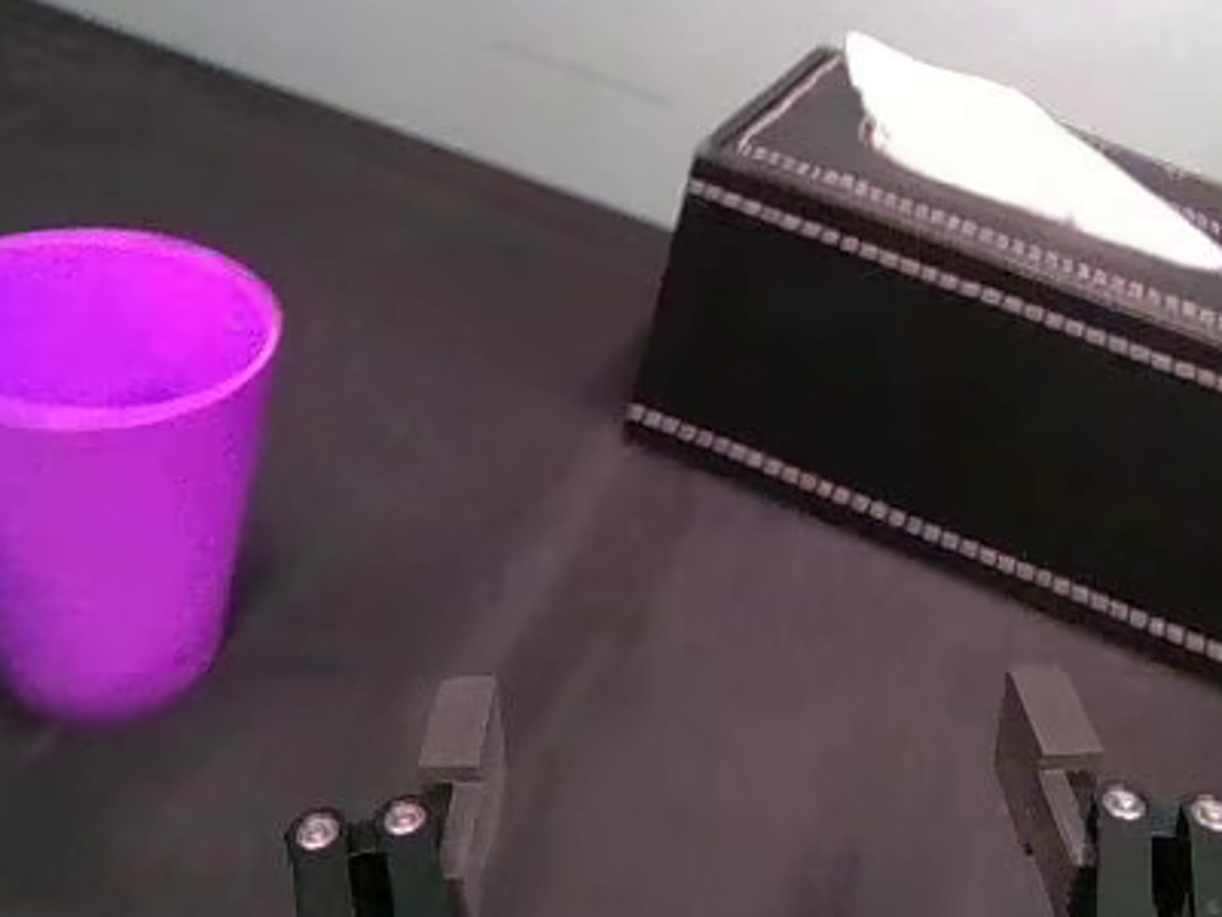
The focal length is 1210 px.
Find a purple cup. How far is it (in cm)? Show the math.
Location: (84, 368)
Endpoints: (47, 234), (204, 668)
Apparent size = sqrt((204 - 47)^2 + (668 - 234)^2) = 462 px
Physical size: about 9.3 cm
Depth = focal length * physical size / apparent size = 1210 * 9.3 / 462 = 24.4 cm
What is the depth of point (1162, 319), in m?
0.286
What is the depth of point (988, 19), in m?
0.644
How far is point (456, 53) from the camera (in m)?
0.763
